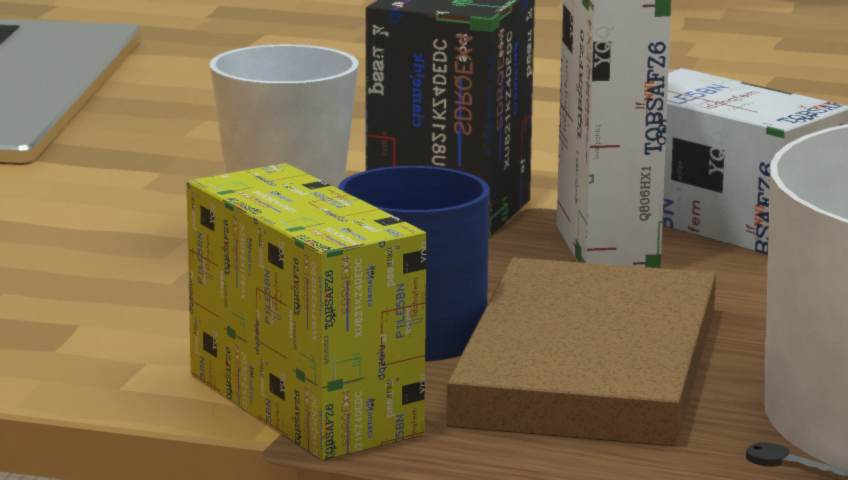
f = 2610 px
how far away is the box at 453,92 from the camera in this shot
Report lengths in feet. About 4.7 feet.
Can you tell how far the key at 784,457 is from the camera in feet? 3.8 feet from the camera.
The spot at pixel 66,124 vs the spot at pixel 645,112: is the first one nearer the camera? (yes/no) No.
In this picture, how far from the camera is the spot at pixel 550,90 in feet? Roughly 5.7 feet from the viewpoint.
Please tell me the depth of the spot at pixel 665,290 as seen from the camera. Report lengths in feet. The spot at pixel 665,290 sits about 4.3 feet away.
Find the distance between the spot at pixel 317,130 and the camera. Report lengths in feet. Depth: 4.5 feet.
